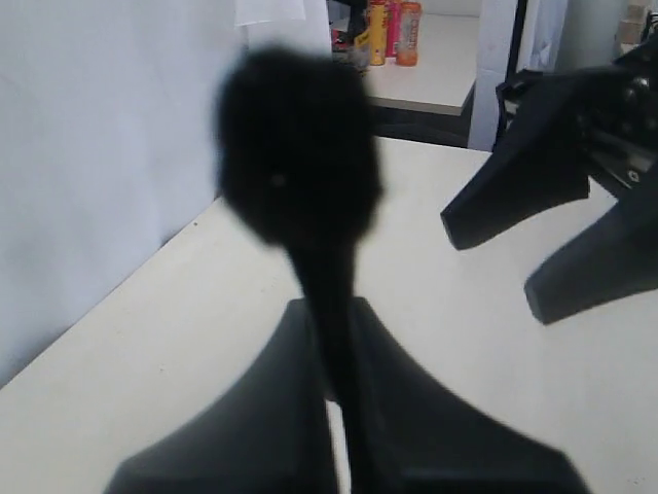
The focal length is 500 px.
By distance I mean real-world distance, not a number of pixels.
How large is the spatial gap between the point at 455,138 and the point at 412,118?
0.424ft

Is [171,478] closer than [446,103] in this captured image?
Yes

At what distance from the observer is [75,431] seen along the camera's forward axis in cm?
43.1

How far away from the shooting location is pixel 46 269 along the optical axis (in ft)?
1.635

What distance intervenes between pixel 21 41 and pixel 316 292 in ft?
1.403

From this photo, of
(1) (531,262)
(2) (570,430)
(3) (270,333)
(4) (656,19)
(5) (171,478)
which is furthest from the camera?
(4) (656,19)

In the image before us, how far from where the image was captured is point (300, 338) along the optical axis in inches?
3.71

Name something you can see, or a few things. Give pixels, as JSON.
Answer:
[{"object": "cord", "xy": [339, 341]}]

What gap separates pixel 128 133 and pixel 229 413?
0.562m

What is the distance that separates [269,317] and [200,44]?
1.244 ft

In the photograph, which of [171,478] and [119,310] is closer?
[171,478]

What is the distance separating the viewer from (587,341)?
532 mm

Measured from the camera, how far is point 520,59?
1.059 meters

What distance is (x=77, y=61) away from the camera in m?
0.483

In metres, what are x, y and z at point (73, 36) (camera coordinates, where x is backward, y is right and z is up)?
(-0.469, -0.233, 0.172)

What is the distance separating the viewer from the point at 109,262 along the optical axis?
0.585 m

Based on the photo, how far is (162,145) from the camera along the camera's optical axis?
2.103ft

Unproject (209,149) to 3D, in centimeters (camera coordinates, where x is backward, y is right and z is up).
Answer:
(-75.3, -17.5, 11.1)
